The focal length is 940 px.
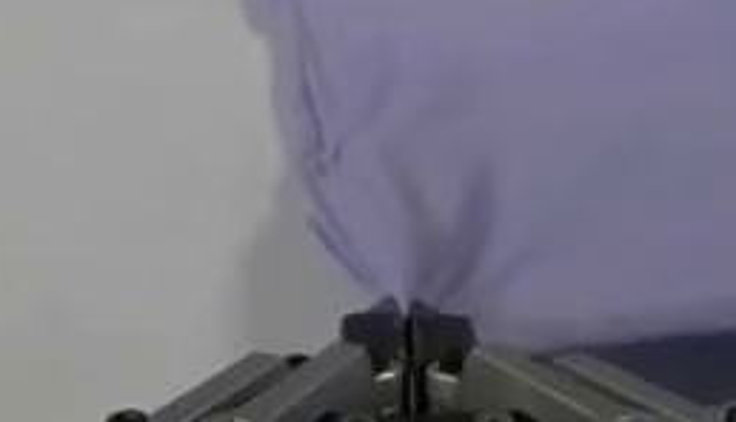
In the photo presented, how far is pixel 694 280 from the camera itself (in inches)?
12.41

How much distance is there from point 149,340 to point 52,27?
213 mm

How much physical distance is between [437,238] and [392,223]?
17 mm

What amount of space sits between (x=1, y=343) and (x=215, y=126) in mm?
121

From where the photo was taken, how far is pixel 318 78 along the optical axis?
15.90 inches

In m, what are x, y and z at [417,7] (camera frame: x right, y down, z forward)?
(0.023, -0.096, 0.436)

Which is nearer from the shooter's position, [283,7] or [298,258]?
[298,258]

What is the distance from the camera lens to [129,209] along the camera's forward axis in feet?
1.176

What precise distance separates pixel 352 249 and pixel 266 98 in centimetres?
9.9

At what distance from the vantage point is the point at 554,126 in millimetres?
372

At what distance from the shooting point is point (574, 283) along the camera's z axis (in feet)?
1.042

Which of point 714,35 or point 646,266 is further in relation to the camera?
point 714,35

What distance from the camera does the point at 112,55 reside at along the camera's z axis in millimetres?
433

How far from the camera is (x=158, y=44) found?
1.435 ft

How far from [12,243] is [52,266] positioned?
0.022 meters

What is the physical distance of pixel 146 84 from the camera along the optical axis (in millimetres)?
415

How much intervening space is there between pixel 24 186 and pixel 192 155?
0.068 m

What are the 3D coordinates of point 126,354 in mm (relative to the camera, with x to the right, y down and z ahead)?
(-79, 46, 311)

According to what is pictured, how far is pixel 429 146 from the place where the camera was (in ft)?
1.208

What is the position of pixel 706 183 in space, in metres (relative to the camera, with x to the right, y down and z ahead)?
(0.124, -0.010, 0.346)

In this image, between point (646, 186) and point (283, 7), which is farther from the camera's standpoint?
point (283, 7)
